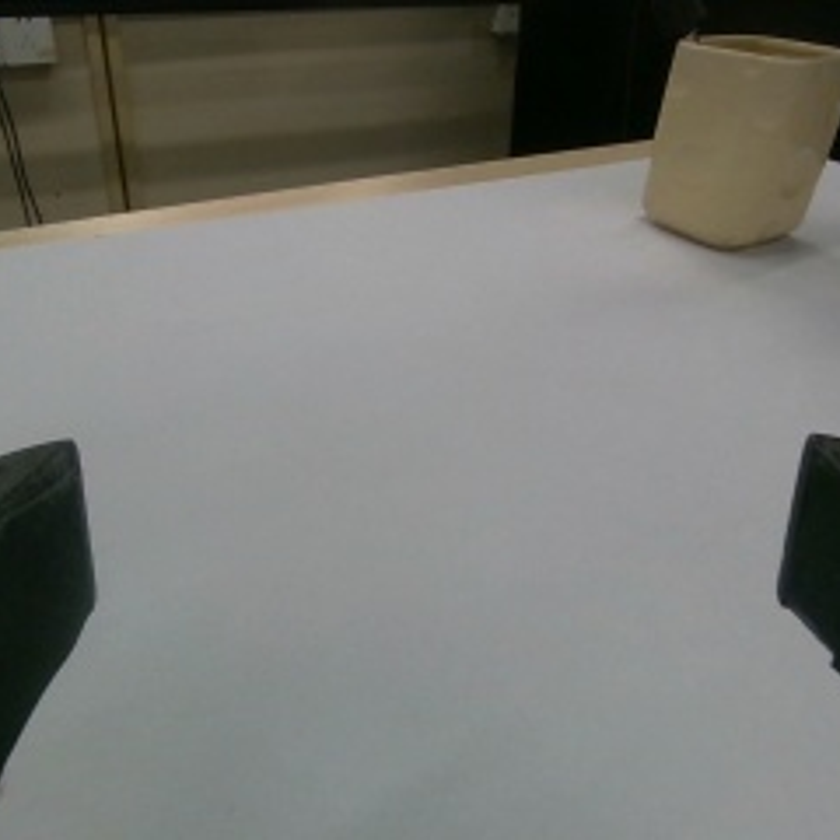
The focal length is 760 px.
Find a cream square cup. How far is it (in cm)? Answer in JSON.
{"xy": [754, 89], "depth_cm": 41.2}
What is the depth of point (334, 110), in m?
1.671
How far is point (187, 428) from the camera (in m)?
0.296
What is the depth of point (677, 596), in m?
0.232
